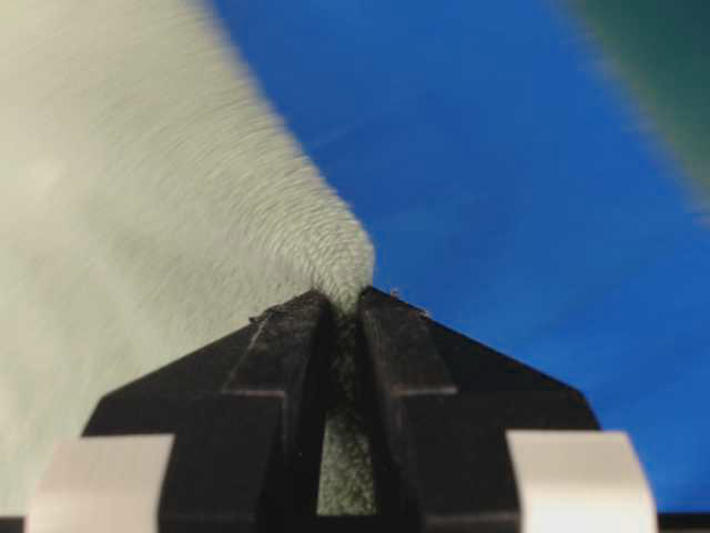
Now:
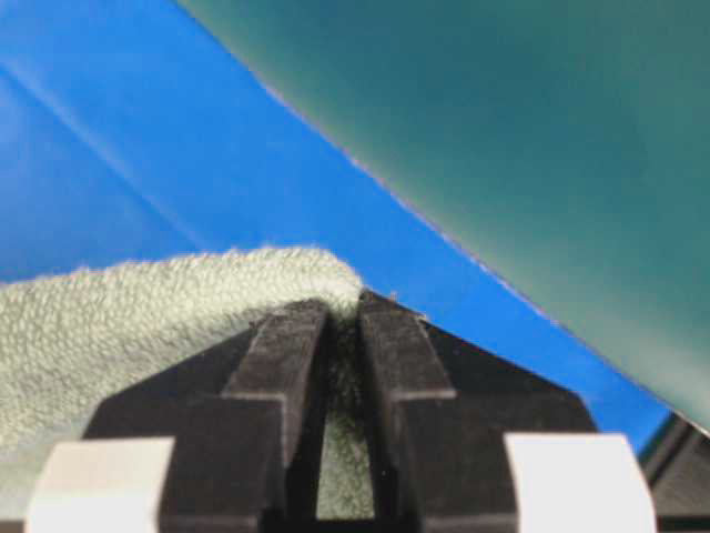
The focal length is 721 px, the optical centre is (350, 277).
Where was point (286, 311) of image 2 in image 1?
moved
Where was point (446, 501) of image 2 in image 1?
on the gripper
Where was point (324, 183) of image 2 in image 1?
[564, 102]
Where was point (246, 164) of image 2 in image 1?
[482, 63]
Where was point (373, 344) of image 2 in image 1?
on the gripper
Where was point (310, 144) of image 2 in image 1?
[555, 55]
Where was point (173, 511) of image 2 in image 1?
on the gripper
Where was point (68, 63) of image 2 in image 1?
out of view
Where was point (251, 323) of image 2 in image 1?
moved
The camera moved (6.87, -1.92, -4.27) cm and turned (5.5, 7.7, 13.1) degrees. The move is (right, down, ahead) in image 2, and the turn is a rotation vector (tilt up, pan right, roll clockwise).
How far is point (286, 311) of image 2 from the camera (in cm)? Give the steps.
Same point in image 1: it moved, so can't triangulate
Depth by eye ~ 13.5 cm
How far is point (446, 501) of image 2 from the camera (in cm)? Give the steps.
Same point in image 1: it moves with the camera, so can't triangulate
Depth by eye ~ 7.6 cm
